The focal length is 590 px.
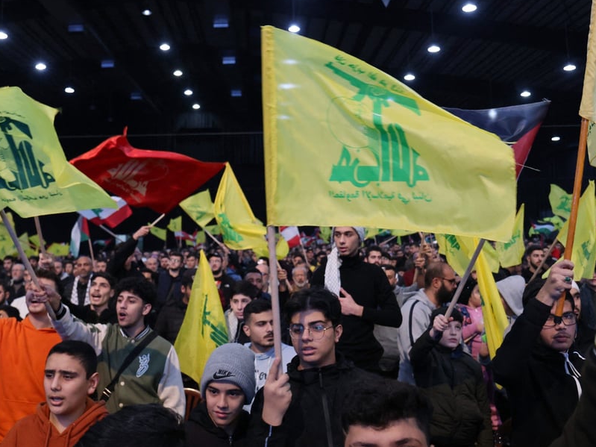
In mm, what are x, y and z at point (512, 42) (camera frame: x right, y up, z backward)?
(5188, 4381, -14371)

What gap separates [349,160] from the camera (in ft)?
7.83

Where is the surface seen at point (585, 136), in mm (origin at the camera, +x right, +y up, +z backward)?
(1127, 345, -2363)

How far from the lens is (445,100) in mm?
20913

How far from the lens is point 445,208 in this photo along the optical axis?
2.39 m

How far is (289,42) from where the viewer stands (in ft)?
7.70

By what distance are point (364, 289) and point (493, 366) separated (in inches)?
63.1

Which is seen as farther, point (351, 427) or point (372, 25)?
point (372, 25)

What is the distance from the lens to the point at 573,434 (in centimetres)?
122

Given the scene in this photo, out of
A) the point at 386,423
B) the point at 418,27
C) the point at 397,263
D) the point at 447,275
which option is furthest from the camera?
the point at 418,27

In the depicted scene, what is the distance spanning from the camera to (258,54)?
58.6 feet

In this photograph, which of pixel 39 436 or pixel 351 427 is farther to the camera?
pixel 39 436

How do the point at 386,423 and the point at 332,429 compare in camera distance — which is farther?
the point at 332,429

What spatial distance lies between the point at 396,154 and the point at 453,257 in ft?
10.8

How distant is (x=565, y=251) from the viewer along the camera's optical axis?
228 centimetres

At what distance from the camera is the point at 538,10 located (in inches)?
515

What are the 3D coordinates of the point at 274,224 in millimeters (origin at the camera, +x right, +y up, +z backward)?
(-89, -4, -2222)

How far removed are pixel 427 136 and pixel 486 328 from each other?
5.89 ft

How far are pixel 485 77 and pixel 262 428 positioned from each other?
17.9 meters

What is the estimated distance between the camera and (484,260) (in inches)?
157

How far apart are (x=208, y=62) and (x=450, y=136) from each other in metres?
16.6

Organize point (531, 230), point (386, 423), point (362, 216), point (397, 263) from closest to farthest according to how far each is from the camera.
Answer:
point (386, 423) < point (362, 216) < point (397, 263) < point (531, 230)

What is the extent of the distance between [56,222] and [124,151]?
23258 millimetres
